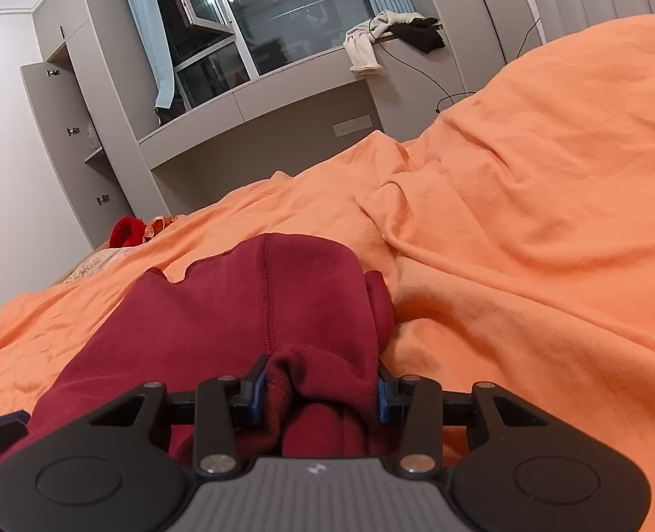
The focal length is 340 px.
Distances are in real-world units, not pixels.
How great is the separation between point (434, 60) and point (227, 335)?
174.4cm

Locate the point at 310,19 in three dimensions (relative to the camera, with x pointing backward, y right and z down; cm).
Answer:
(-206.6, -11.4, -187.2)

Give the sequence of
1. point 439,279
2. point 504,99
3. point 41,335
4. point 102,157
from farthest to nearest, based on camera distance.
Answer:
1. point 102,157
2. point 41,335
3. point 504,99
4. point 439,279

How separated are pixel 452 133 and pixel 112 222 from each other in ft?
7.73

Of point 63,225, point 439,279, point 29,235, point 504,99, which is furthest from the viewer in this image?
point 63,225

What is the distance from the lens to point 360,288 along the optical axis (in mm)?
209

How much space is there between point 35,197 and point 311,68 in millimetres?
1785

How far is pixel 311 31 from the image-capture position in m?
2.11

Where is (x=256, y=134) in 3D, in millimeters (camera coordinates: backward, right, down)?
(-2195, -489, -915)

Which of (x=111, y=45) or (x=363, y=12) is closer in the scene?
(x=111, y=45)

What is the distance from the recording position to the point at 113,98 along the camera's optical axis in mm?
1613

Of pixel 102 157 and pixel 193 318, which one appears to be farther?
pixel 102 157

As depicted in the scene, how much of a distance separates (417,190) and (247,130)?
2163mm

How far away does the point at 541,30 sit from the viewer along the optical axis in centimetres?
118.2

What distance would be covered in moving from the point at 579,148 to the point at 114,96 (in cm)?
227.6

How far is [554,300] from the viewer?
0.14 meters

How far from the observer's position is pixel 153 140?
1.76 m

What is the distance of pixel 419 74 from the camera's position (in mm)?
1469

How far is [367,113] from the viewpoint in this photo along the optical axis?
2077mm

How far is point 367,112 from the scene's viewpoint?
2.07 m

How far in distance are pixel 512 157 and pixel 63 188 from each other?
237.8 centimetres

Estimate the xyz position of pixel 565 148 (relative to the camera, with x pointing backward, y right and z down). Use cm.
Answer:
(-25.5, 23.1, -11.6)
